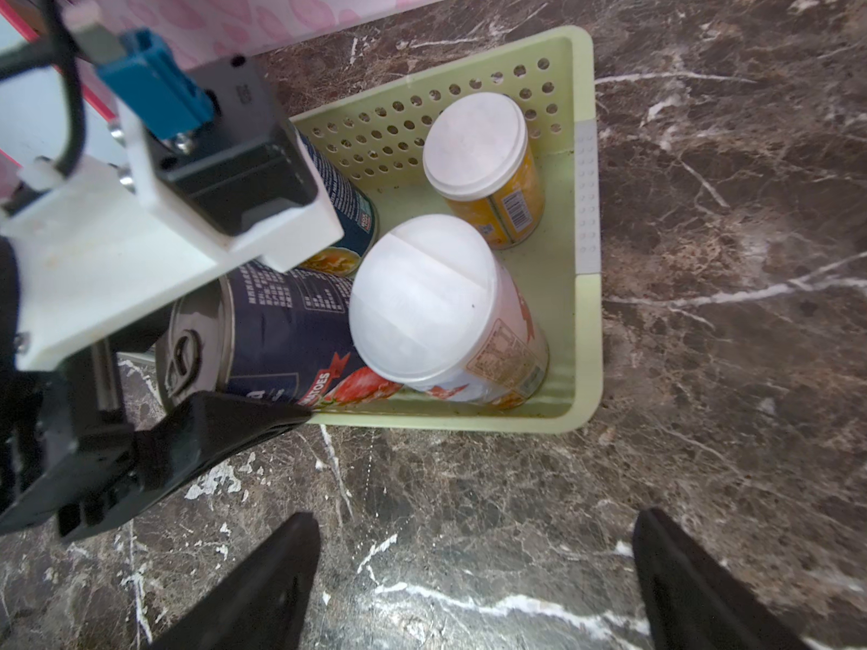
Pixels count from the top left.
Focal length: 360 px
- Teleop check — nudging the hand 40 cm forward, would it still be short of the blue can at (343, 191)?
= no
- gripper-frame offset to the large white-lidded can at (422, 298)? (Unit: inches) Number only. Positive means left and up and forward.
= [0.8, 1.3, 2.8]
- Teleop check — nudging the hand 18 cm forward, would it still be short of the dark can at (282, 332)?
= no
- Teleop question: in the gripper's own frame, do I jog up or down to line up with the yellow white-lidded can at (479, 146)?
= up
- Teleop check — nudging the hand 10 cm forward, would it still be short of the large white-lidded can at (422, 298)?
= no
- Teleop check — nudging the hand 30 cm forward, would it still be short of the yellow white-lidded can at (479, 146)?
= no
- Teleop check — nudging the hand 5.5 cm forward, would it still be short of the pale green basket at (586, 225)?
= yes
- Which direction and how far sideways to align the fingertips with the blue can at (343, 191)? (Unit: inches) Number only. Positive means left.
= 4.1
